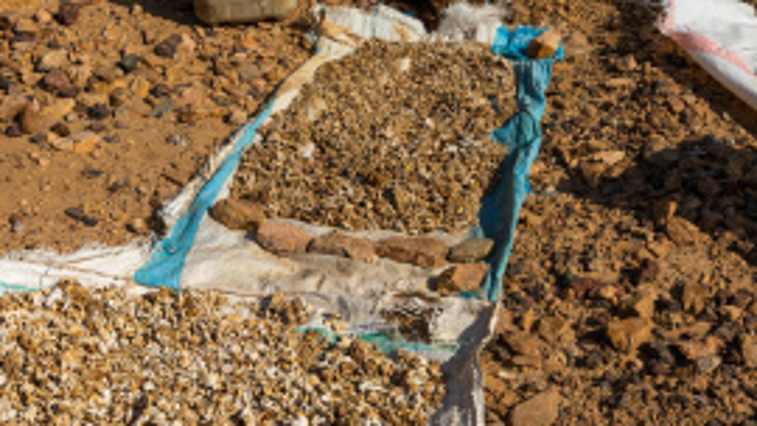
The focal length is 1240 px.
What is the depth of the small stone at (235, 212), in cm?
352.3
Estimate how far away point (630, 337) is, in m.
3.098
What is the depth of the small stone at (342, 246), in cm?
341.0
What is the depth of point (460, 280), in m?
3.291
